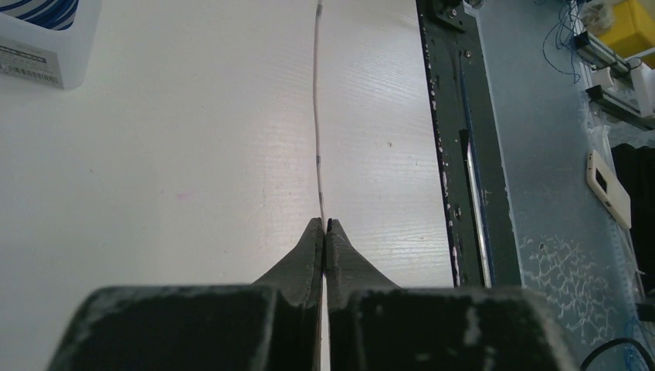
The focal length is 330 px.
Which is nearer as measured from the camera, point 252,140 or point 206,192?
point 206,192

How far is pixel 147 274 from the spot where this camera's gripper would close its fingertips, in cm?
11.5

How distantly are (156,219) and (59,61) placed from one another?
0.304ft

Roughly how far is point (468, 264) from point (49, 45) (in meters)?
0.37

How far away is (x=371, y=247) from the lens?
0.934 feet

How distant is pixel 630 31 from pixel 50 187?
15.339 ft

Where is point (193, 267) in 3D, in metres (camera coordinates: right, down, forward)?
(-0.083, 0.049, 0.203)

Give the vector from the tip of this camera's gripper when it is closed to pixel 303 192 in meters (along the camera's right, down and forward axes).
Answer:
(-0.018, -0.014, 0.109)

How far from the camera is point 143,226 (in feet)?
0.63

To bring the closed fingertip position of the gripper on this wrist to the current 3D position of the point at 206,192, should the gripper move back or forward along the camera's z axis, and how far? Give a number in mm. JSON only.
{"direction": "forward", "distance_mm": 67}

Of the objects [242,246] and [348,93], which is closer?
[242,246]

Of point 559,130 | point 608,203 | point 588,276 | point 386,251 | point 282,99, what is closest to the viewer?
point 282,99

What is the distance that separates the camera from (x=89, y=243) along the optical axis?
177mm

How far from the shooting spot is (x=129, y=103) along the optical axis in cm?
20.0

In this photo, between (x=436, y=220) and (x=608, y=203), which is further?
(x=608, y=203)

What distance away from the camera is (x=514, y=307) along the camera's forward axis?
0.106ft

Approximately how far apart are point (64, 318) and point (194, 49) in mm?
179

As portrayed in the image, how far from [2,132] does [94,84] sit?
50mm

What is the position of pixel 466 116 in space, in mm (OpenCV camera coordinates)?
(168, -86, 405)

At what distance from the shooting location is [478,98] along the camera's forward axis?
42.5 cm

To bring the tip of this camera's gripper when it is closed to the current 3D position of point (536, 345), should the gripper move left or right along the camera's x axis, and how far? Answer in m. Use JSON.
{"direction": "right", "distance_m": 0.020}

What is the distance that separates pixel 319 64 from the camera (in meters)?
0.29

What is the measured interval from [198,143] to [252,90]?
61 mm

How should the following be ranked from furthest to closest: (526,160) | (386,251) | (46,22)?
1. (526,160)
2. (386,251)
3. (46,22)

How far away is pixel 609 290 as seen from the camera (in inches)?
21.60

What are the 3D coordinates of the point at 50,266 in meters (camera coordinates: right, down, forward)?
(-0.141, 0.040, 0.166)

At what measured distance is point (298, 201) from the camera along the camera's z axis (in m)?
0.25
